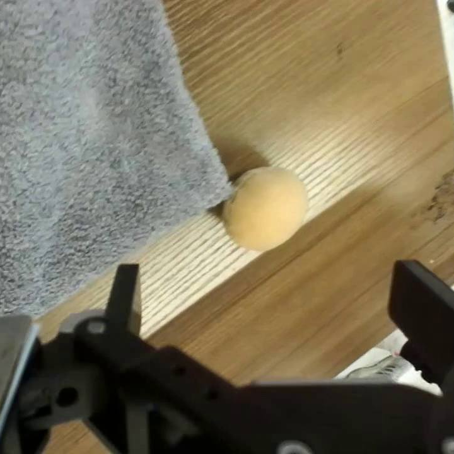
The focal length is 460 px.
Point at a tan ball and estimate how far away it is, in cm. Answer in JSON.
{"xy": [265, 209], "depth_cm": 25.3}
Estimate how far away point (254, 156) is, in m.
0.265
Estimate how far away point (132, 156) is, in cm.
21.9
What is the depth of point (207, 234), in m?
0.276
